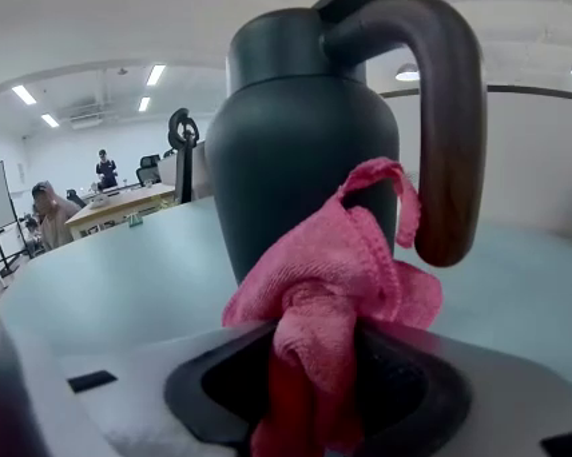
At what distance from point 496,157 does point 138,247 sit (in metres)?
0.702

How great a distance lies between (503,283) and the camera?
0.492ft

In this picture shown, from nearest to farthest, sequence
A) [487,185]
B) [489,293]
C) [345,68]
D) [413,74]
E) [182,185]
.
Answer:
[345,68] → [489,293] → [487,185] → [182,185] → [413,74]

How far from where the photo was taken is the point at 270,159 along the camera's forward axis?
102mm

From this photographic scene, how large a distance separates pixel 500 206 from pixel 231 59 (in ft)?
1.463

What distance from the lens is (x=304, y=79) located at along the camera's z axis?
75mm

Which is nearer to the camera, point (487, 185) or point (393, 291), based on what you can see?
point (393, 291)

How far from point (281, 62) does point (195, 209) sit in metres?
0.619

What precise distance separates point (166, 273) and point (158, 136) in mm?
6131

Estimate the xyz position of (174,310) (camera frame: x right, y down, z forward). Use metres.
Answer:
(-0.126, 0.091, 0.210)

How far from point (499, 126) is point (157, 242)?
680 mm

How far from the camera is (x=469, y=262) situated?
200mm

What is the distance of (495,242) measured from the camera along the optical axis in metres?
0.218

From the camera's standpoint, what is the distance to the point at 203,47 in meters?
1.929

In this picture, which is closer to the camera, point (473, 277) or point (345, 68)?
point (345, 68)

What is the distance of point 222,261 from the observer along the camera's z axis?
0.301 metres

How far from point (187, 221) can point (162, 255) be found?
0.190 metres

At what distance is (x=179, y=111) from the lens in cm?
80.3

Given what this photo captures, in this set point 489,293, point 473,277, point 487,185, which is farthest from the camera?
point 487,185

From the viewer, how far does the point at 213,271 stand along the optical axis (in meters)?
0.276

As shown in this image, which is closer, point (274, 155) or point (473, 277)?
point (274, 155)

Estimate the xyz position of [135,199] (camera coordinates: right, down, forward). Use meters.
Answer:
(-0.951, -0.166, 1.148)

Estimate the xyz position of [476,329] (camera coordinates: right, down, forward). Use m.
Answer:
(0.164, 0.095, 0.121)
